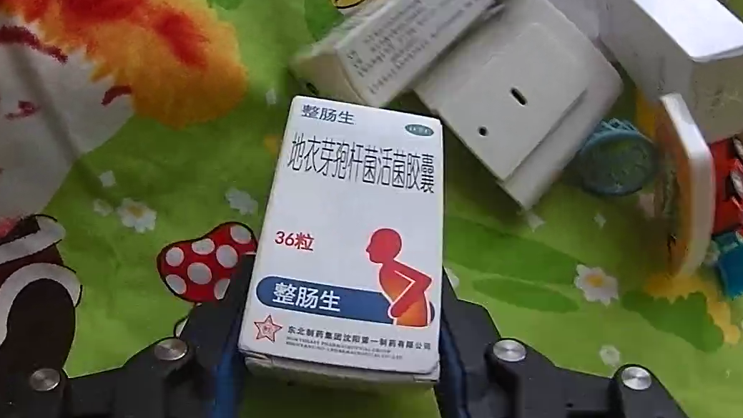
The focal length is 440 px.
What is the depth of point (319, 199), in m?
0.098
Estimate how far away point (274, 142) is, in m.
0.152
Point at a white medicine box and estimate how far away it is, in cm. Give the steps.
Position in the image: (345, 227)
Edges: (262, 227), (442, 258)
Size in the image = sqrt((442 - 262)**2 + (258 - 227)**2) = 183 px
Real size ~ 4.0 cm
Depth = focal length * real size / size in the image = 440 * 4.0 / 183 = 9.6 cm
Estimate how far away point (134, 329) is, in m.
0.114
